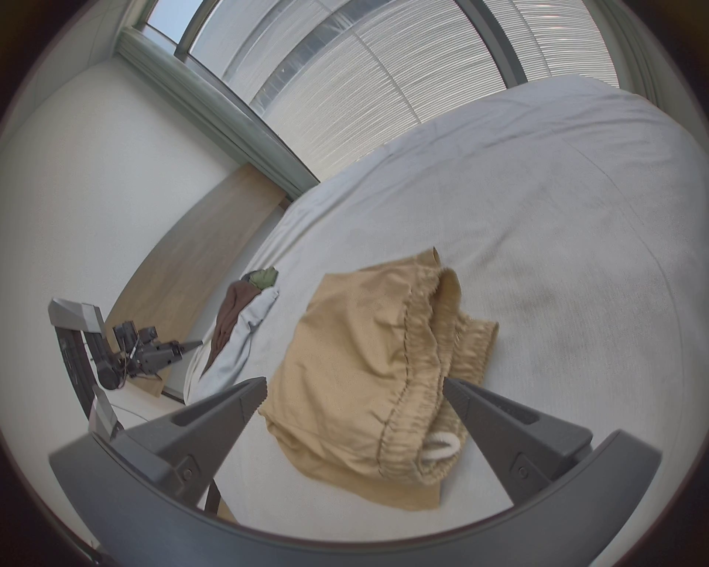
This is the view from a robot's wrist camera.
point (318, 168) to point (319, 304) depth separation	95.2 cm
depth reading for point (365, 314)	19.9 cm
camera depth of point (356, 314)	20.4 cm
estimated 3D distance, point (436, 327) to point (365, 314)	7.7 cm
